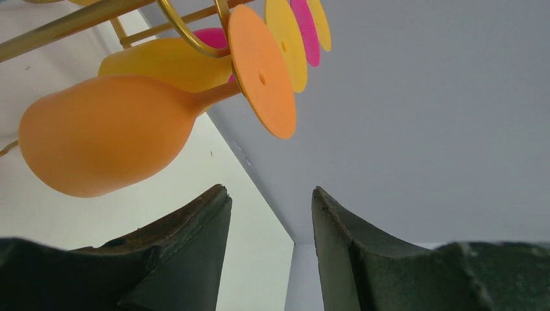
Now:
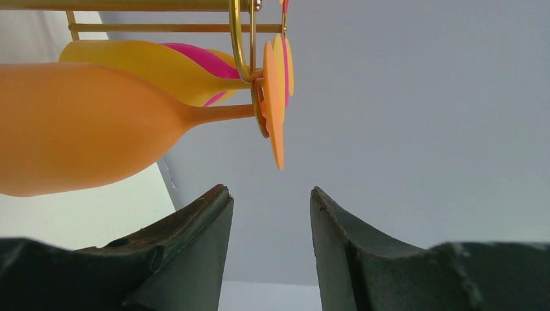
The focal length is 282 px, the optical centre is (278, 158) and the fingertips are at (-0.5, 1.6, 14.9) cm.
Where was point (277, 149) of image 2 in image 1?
[267, 121]
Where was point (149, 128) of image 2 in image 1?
[157, 123]
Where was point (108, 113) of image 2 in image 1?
[121, 117]
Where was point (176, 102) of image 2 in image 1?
[179, 92]
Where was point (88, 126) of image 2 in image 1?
[109, 133]
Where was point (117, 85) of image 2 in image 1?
[124, 90]
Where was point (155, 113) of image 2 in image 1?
[161, 108]
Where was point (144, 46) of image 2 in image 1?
[159, 45]
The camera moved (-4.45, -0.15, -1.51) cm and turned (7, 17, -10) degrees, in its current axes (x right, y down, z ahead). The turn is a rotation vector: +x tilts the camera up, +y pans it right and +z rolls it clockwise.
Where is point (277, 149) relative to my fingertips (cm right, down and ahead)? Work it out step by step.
In image 1: (267, 121)
Lens distortion: small
Without the rotation = (267, 121) rotated by (-7, -17, 10) degrees = (185, 146)
Parallax in x = 185 - 277 = -92 px
Pixels from centre = 185 - 278 = -93 px
Depth = (focal length · move right - pixels from centre · move ahead) / parallax = (282 · (-4.45) - (-93) · (-1.51)) / (-92) = (-1254.9 - 140.43) / (-92) = -1395.33 / (-92) = 15.2 cm
Right of the camera = (x - centre x) · depth / focal length = (277 - 278) · 15.2 / 282 = -0.1 cm
Down from the camera = (y - centre y) · depth / focal length = (149 - 158) · 15.2 / 282 = -0.5 cm
From the fingertips = (right, down, depth) - fingertips = (-0.1, -0.5, 15.2) - (-0.5, 1.6, 14.9) = (0.4, -2.1, 0.3) cm
Would the fingertips close on that exact spot? no
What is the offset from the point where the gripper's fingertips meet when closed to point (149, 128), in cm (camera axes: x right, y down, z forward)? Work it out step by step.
In image 1: (157, 123)
Lens distortion: small
Without the rotation = (157, 123) rotated by (-7, -17, 10) degrees = (50, 122)
Parallax in x = 50 - 149 = -99 px
Pixels from centre = 50 - 278 = -228 px
Depth = (focal length · move right - pixels from centre · move ahead) / parallax = (282 · (-4.45) - (-228) · (-1.51)) / (-99) = (-1254.9 - 344.28) / (-99) = -1599.18 / (-99) = 16.2 cm
Right of the camera = (x - centre x) · depth / focal length = (149 - 278) · 16.2 / 282 = -7.4 cm
Down from the camera = (y - centre y) · depth / focal length = (128 - 158) · 16.2 / 282 = -1.7 cm
From the fingertips = (right, down, depth) - fingertips = (-7.4, -1.7, 16.2) - (-0.5, 1.6, 14.9) = (-6.9, -3.3, 1.3) cm
Would the fingertips close on that exact spot? no
